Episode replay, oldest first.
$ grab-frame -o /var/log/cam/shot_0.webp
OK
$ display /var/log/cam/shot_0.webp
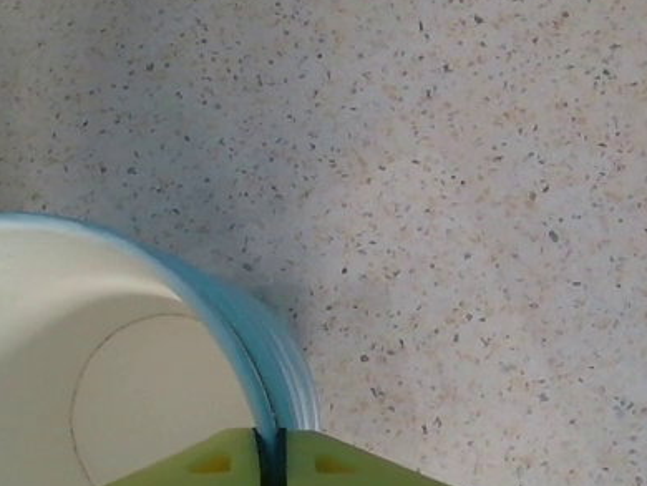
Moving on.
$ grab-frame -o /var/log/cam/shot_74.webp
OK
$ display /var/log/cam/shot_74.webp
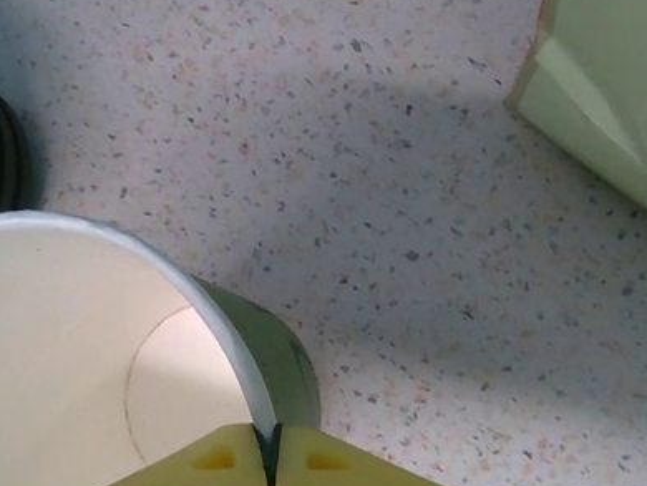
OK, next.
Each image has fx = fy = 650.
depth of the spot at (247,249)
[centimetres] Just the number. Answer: 21.9
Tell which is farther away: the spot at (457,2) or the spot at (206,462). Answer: spot at (457,2)
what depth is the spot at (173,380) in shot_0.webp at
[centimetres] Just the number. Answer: 17.8
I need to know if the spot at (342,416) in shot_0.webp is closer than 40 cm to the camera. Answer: Yes
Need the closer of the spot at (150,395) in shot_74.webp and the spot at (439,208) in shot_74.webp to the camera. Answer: spot at (150,395) in shot_74.webp
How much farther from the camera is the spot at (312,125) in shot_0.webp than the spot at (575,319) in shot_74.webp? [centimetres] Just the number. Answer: 10.4
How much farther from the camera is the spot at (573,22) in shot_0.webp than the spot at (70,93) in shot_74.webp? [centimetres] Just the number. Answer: 6.6
